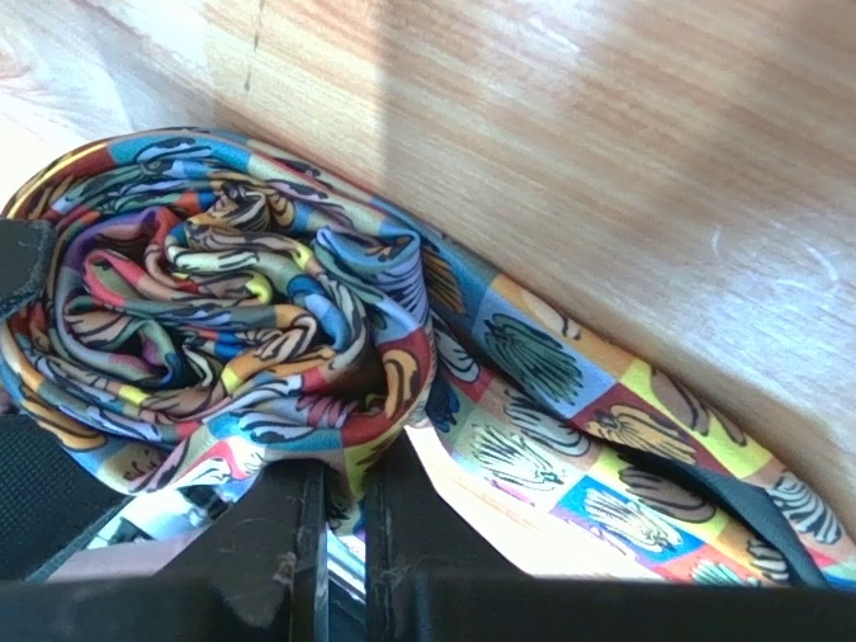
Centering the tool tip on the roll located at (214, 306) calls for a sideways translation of 0.8 in left.
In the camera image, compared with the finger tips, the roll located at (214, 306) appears higher.
